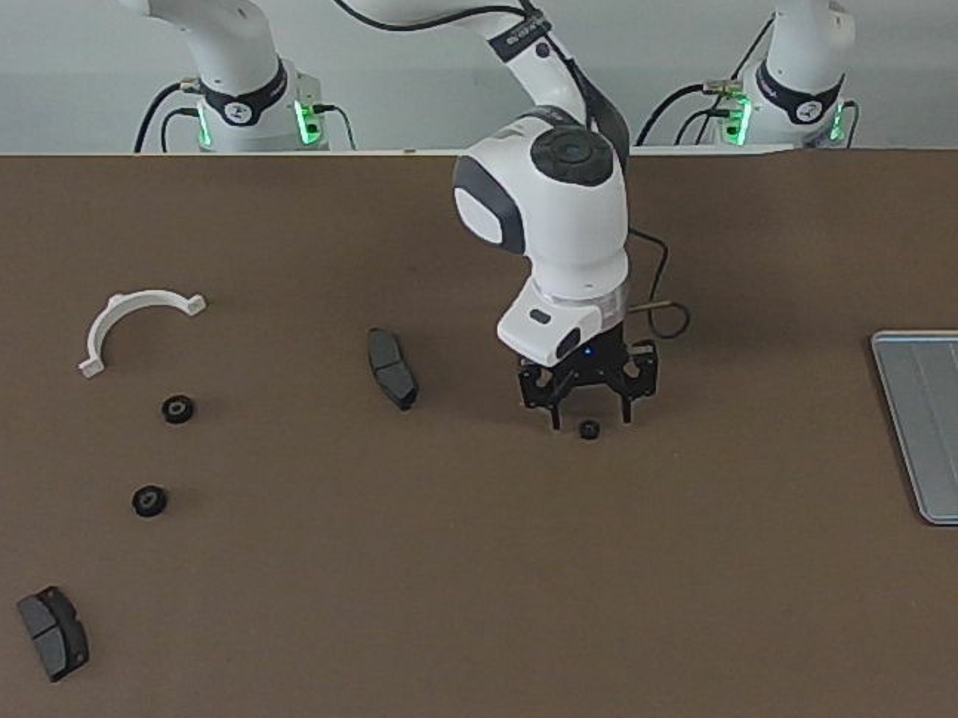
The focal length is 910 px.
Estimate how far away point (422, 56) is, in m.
1.87
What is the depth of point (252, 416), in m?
0.99
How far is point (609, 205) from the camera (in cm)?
74.4
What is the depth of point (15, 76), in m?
1.86
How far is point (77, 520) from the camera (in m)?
0.92
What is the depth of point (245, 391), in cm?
101.7
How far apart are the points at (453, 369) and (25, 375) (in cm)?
47.8
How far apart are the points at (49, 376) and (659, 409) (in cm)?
68.4
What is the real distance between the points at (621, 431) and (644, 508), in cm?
9.2
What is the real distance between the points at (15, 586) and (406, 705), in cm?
40.1
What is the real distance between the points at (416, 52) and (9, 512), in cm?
123.7
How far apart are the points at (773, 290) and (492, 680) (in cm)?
56.9
